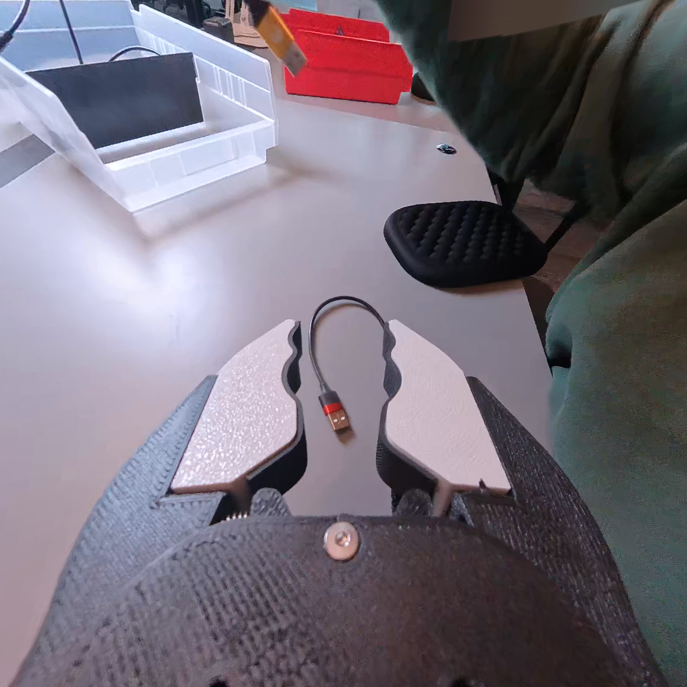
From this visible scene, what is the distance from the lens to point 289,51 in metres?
0.17

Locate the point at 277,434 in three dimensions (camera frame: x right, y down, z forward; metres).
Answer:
(-0.017, 0.023, 0.074)

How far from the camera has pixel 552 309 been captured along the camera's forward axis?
0.28 m

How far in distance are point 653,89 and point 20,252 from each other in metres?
0.52

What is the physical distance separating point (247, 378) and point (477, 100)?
320 mm

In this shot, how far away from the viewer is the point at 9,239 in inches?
10.34

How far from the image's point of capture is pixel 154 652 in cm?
3.8

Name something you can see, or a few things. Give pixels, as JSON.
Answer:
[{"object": "red-tipped cable", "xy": [334, 410]}]

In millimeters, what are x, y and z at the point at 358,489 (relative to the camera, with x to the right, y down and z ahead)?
(9, 93, 184)

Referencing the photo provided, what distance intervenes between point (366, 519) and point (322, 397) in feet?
0.52

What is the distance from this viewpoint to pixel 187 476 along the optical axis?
0.208 ft

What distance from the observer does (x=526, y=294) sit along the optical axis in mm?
314

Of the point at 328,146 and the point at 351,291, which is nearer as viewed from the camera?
the point at 351,291

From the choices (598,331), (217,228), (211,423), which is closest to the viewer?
(211,423)

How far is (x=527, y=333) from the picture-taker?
278 mm

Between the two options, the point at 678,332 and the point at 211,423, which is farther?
the point at 678,332

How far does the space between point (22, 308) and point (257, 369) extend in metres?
0.26

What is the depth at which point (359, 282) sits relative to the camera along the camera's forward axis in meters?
0.29
